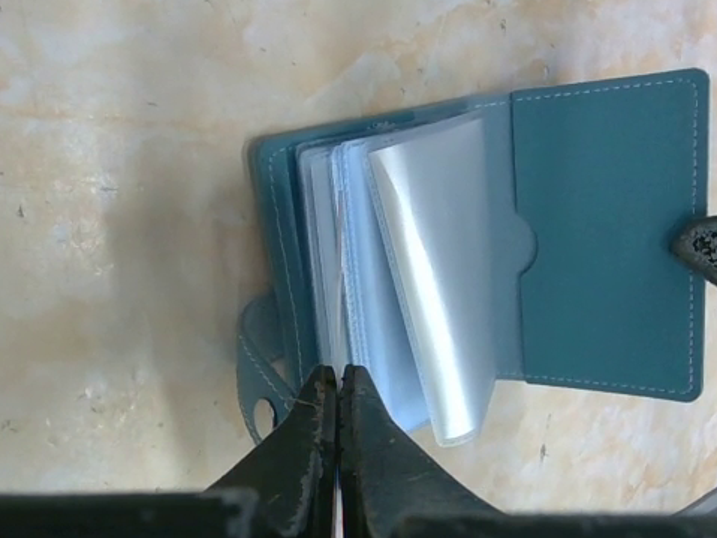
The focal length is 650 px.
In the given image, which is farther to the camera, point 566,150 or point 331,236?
point 566,150

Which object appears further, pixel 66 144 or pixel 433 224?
pixel 433 224

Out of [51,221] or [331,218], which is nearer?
[51,221]

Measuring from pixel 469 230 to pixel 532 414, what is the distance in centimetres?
11.5

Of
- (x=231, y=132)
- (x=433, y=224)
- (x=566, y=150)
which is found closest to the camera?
(x=231, y=132)

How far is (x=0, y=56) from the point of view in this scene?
0.430ft

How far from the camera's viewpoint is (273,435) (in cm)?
10.0

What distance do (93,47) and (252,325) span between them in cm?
8.0

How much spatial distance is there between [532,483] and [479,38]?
0.19 meters

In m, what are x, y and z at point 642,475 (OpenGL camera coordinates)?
(0.163, -0.119, -0.369)

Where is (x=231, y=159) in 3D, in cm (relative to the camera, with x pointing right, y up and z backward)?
(-3.3, 2.8, -16.9)

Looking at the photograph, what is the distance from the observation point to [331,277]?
17.6 cm

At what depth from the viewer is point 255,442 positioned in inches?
7.35

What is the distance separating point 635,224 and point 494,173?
4.7 cm

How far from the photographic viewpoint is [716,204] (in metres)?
0.37

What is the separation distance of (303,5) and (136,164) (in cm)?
6.3

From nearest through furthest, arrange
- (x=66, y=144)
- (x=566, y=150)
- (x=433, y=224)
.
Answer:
(x=66, y=144)
(x=433, y=224)
(x=566, y=150)

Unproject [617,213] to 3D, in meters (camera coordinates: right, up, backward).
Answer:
(0.083, 0.018, -0.210)

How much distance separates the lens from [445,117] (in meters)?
0.20

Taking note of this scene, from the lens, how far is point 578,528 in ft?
0.10

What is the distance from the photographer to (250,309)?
0.586 ft

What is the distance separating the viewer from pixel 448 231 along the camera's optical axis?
0.20m
